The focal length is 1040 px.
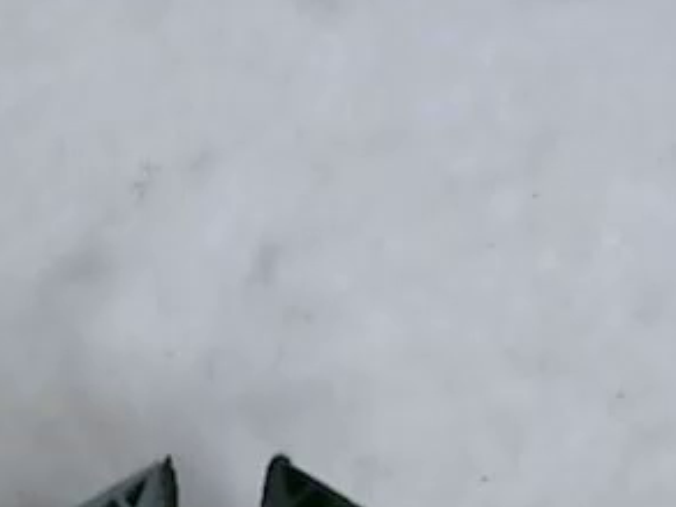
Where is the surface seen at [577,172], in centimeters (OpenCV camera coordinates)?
(3.6, -1.2, 16.3)

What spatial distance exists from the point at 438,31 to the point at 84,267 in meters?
0.066

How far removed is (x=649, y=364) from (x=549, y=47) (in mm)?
51

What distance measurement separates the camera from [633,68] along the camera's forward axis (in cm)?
17.1

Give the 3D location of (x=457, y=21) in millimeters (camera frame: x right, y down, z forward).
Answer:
(18, -36, 167)

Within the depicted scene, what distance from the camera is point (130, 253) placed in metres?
0.143

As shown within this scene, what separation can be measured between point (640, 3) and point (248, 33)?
64 mm

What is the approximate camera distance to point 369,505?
0.140m

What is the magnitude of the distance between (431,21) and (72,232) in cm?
6.5

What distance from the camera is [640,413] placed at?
153mm

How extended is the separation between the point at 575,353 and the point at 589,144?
33mm

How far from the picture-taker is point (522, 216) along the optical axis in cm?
15.9

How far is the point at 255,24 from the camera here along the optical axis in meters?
0.159

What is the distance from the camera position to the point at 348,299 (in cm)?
14.9

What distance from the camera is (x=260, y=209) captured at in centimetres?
15.0

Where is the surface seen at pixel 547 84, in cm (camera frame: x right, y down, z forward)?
(3.2, -2.6, 16.7)

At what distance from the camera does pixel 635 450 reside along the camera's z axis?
151mm
